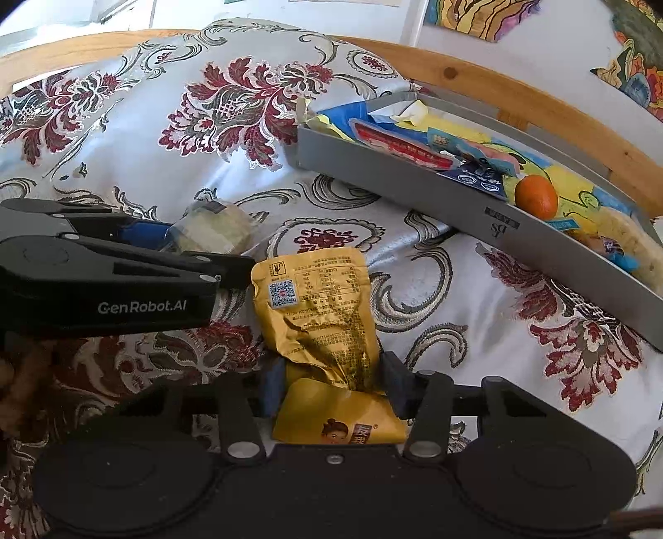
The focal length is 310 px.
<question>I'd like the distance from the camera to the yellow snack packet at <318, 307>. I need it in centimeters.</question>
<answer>14.0 cm</answer>
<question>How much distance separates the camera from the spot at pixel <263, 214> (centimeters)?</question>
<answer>21.7 cm</answer>
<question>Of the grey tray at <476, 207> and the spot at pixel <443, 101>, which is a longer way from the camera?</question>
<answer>The spot at pixel <443, 101></answer>
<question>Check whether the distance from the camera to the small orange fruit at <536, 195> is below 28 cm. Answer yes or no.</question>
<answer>Yes</answer>
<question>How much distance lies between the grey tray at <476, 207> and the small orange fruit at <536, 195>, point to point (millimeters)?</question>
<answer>51 mm</answer>
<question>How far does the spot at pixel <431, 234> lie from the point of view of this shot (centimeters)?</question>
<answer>19.7 cm</answer>
